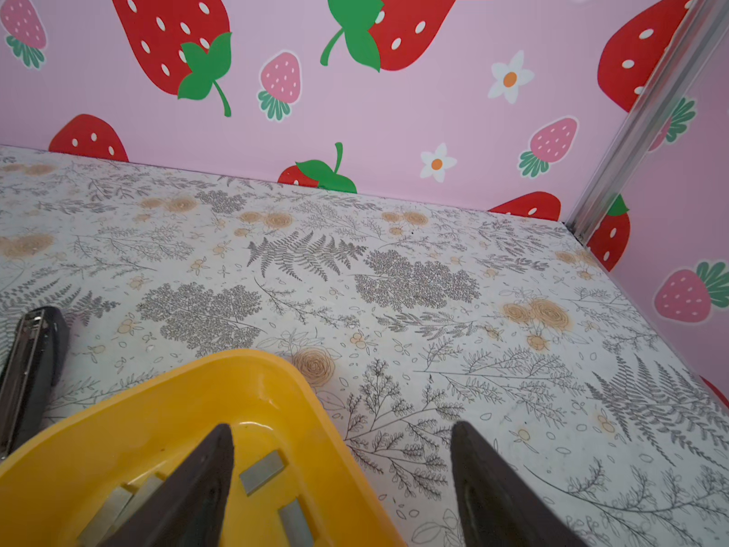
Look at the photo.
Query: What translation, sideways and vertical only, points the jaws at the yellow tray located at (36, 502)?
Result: 6.1 inches to the left / 3.3 inches down
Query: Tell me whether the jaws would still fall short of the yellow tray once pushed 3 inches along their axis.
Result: no
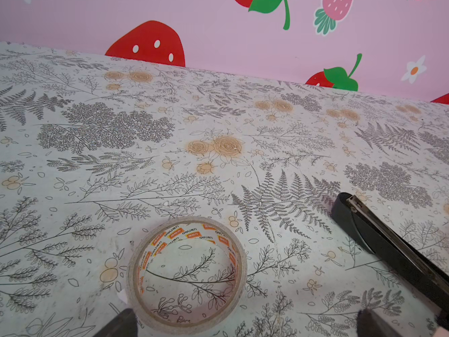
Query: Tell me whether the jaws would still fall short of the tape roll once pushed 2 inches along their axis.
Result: yes
